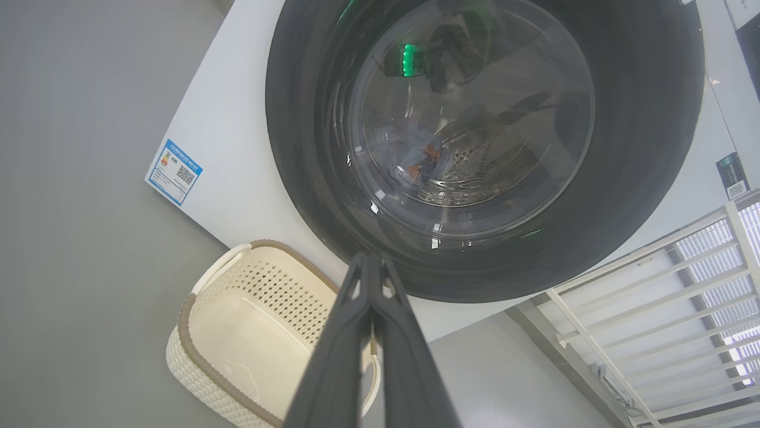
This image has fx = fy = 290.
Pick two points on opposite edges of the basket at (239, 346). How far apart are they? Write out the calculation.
Real span ≈ 25.0 cm
Opposite edges: (213, 409), (283, 244)
Apparent span = √((283 - 213)² + (409 - 244)²) = 179 px
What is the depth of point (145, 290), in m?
0.427
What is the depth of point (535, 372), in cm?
140.9
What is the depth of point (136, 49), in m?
0.662
